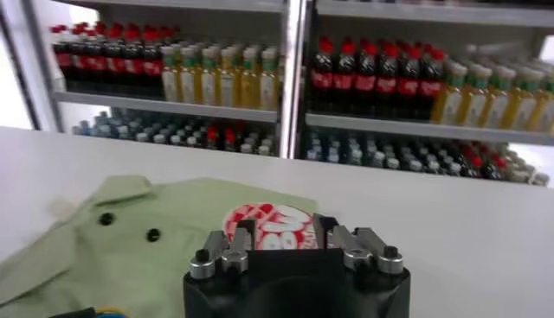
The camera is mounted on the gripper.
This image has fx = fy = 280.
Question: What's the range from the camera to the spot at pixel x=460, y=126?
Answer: 37.5 inches.

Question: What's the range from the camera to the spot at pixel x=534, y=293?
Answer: 10.7 inches.

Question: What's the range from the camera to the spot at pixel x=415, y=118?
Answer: 38.8 inches.

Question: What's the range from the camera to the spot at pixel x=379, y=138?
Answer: 48.0 inches.

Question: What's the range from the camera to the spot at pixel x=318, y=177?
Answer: 17.8 inches.

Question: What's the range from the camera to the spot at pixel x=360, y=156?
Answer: 43.4 inches.

